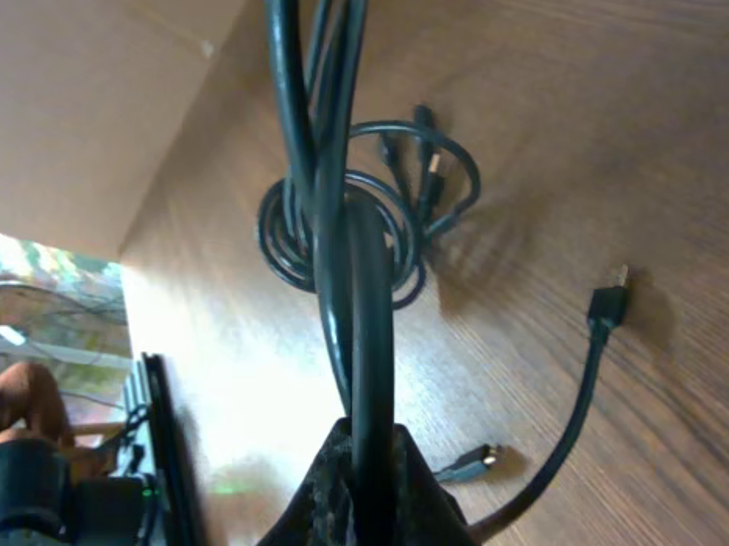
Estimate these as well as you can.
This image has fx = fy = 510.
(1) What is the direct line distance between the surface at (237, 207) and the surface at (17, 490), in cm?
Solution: 32.6
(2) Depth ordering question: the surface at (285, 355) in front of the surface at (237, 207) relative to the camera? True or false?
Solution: true
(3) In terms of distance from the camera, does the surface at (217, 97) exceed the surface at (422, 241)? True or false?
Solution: true
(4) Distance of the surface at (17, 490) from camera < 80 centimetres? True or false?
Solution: true
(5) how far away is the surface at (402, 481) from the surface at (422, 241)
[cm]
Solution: 26.9
